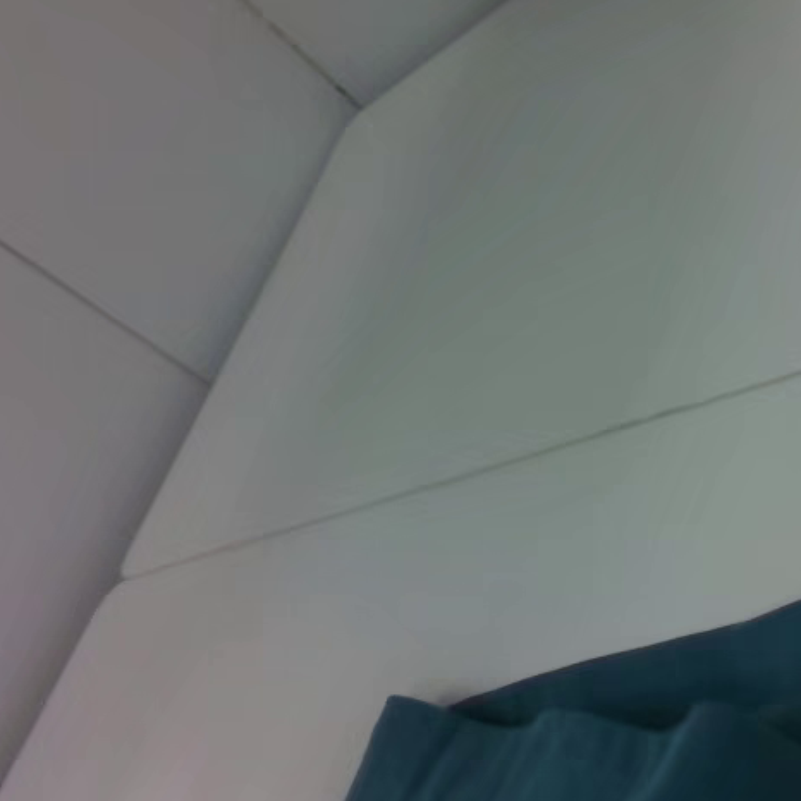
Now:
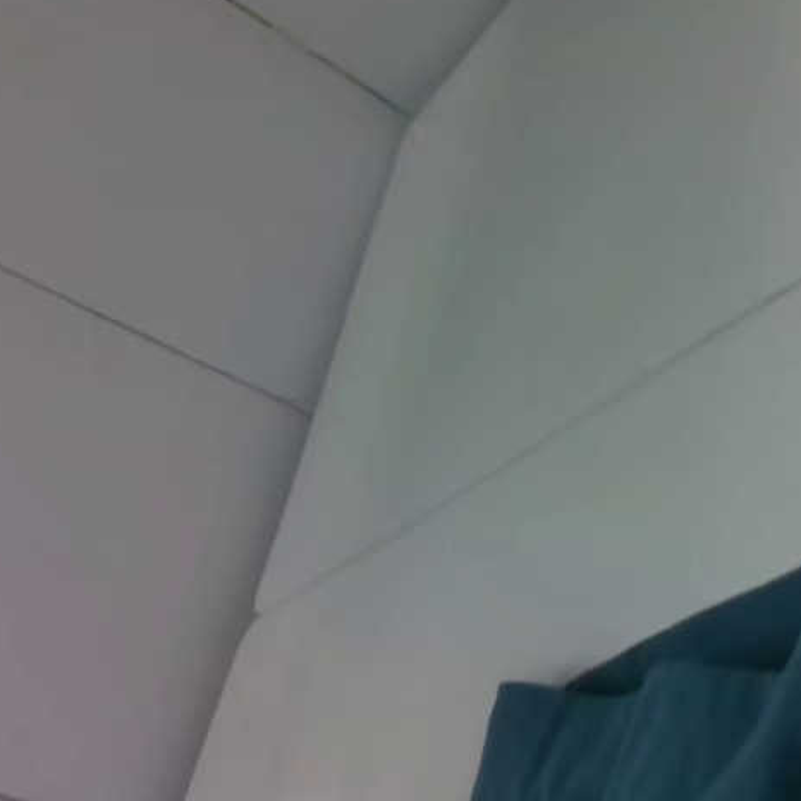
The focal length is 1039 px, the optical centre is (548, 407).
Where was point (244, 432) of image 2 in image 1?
[138, 391]
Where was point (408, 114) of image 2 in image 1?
[357, 104]
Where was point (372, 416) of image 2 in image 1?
[276, 402]
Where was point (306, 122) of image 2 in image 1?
[250, 91]
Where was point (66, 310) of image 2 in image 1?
out of view
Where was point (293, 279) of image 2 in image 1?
[212, 245]
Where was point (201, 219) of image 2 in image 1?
[128, 169]
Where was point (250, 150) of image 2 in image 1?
[189, 108]
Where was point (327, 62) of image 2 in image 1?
[281, 35]
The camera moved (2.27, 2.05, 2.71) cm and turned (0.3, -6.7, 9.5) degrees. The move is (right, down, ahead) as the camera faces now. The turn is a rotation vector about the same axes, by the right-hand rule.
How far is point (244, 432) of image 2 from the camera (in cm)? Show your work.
In image 1: (138, 391)
Lens distortion: small
With the camera's turn undone = (138, 391) rotated by (-0.3, 6.7, -9.5) degrees = (276, 452)
Shift in x = 276 - 244 = 32 px
Pixels from centre = 276 - 548 = -272 px
Depth = (focal length · move right - pixels from centre · move ahead) / shift = (1039 · 2.27 - (-272) · 2.71) / 32 = (2358.53 - (-737.12)) / 32 = 3095.65 / 32 = 96.7 cm
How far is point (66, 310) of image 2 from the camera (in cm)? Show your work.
In image 1: out of view, so can't triangulate
Depth ≈ 89.5 cm
